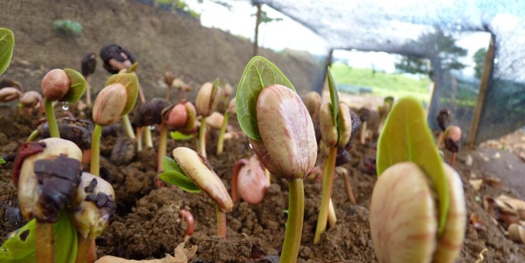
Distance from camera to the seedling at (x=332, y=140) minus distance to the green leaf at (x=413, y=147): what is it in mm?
75 mm.

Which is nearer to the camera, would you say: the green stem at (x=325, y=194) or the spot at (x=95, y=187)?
The spot at (x=95, y=187).

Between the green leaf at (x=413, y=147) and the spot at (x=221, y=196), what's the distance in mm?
71 mm.

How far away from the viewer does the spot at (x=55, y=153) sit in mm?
123 mm.

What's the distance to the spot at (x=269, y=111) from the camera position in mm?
131 mm.

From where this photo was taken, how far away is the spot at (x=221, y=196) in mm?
157 mm.

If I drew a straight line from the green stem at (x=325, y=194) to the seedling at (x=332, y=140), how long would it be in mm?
32 mm.

